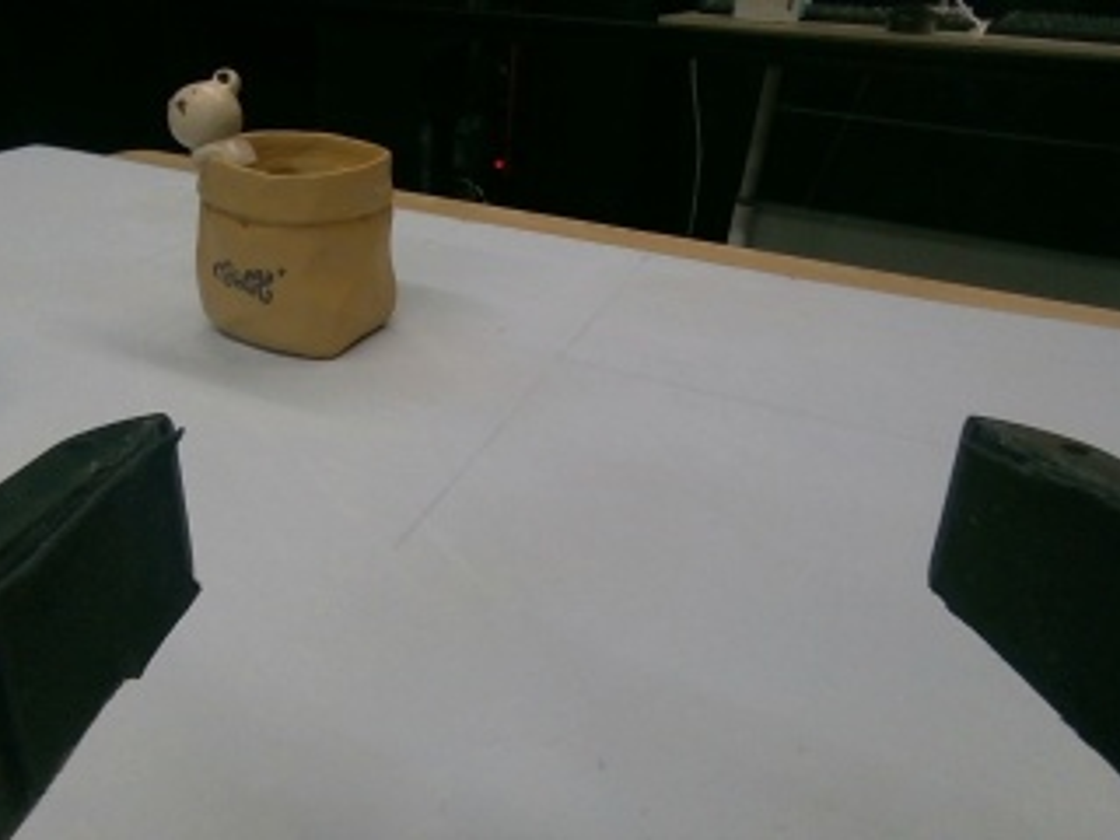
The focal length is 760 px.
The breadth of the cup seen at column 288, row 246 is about 8 centimetres.
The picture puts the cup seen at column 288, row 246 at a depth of 29 centimetres.
